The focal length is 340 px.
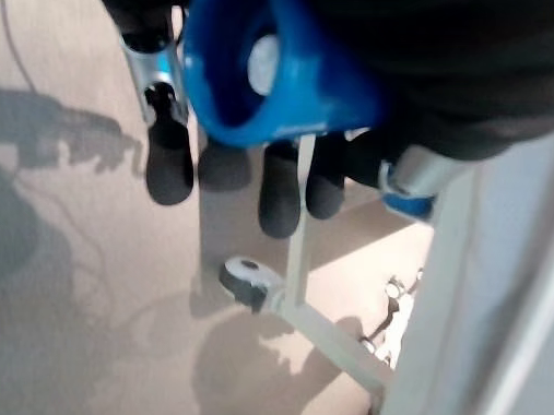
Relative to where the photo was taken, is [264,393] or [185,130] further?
[264,393]

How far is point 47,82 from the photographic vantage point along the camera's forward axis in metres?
0.441

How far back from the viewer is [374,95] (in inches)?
3.27

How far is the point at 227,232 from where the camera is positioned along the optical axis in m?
0.665

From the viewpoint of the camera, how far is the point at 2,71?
1.352 ft

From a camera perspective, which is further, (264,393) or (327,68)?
(264,393)

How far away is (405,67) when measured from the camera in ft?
0.213

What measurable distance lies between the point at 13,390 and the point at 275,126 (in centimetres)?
64.6

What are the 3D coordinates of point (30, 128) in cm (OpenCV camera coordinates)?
(-31.6, -10.1, 43.9)

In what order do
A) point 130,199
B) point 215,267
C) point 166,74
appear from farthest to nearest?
point 215,267 → point 130,199 → point 166,74

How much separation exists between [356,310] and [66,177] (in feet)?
2.889

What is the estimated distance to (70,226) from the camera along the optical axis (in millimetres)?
490

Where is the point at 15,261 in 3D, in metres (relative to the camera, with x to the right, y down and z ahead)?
(-0.361, 0.075, 0.458)

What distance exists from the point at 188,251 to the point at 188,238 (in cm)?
2.6

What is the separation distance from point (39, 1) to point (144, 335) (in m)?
0.517

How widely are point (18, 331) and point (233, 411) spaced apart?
53.4 centimetres

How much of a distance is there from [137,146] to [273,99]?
1.629ft

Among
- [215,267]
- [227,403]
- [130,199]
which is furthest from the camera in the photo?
[227,403]

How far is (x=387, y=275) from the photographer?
1129 mm

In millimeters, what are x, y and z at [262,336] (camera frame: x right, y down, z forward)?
(-35, 315, 805)

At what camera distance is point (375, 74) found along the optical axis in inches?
3.09

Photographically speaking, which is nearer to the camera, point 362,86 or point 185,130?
point 362,86

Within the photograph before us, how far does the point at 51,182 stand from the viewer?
18.33 inches
